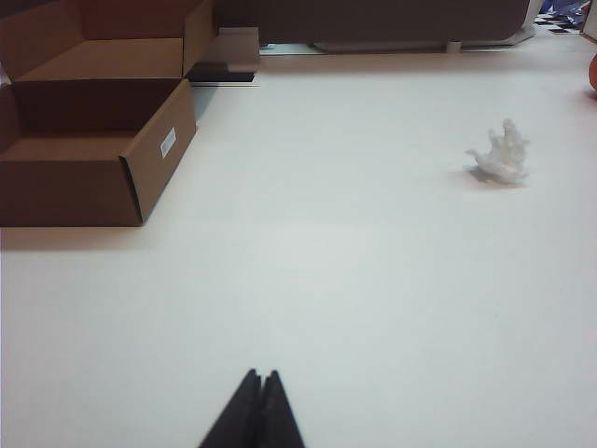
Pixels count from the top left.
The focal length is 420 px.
nearer jaws the box near (x=94, y=149) vs the paper ball near (x=500, y=157)	the paper ball
